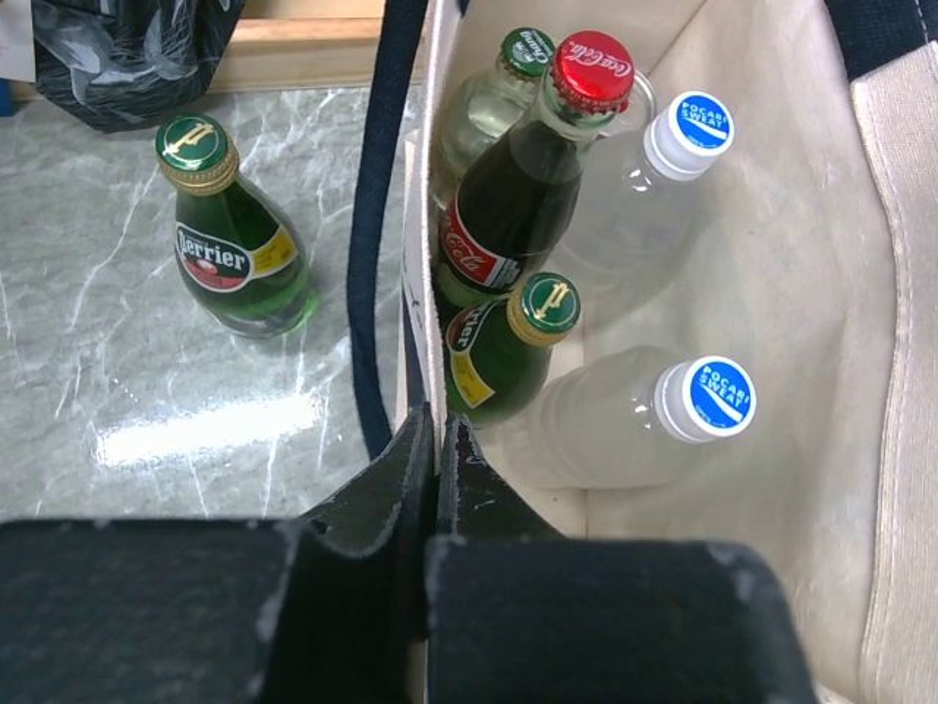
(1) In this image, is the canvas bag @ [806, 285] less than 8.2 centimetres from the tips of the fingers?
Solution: no
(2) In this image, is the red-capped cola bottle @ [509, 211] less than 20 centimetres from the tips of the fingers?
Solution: yes
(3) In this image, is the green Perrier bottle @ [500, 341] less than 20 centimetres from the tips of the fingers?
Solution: yes
